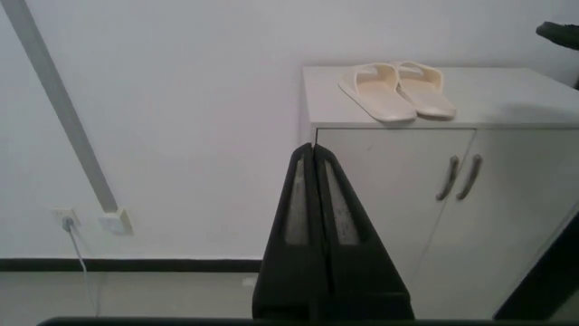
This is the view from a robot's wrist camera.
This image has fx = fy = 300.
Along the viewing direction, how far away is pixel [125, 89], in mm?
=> about 538 mm
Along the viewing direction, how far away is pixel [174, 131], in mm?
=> about 588 mm
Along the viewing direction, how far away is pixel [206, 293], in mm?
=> about 788 mm
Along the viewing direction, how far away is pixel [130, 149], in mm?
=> about 608 mm
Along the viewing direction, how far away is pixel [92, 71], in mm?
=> about 518 mm
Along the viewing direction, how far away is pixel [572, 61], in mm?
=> about 552 mm
